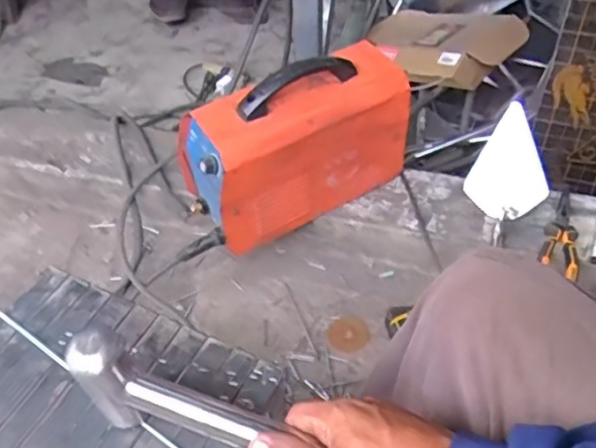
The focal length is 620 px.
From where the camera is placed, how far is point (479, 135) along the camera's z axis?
1.35 m

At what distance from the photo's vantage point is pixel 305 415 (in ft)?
1.35

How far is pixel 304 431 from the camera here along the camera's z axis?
410 millimetres

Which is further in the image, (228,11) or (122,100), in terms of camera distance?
(228,11)

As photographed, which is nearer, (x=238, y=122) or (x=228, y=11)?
(x=238, y=122)

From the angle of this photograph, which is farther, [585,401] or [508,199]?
[508,199]

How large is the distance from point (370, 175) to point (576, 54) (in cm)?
37.7

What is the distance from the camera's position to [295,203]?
94.5cm

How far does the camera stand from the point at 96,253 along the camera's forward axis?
3.647 feet

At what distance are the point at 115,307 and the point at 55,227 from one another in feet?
2.16

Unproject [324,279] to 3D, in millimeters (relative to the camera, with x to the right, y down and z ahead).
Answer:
(44, 93, 1049)

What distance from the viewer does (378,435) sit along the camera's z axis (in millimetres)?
365

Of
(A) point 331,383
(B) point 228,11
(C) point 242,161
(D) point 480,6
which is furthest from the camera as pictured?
(B) point 228,11

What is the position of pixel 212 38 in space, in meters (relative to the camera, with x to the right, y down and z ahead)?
(-0.279, -0.609, 2.051)

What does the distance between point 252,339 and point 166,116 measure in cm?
94.5

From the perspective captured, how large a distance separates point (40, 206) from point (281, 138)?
0.57m

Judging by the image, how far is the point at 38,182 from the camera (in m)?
1.13

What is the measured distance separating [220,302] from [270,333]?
10.1cm

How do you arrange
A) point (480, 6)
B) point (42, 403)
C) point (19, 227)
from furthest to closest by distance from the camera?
1. point (480, 6)
2. point (19, 227)
3. point (42, 403)

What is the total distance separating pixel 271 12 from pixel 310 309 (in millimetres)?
1359

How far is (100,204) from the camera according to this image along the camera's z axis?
44.67 inches

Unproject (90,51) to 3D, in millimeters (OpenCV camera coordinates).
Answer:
(-666, -552, 2002)

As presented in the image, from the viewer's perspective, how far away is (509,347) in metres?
0.41
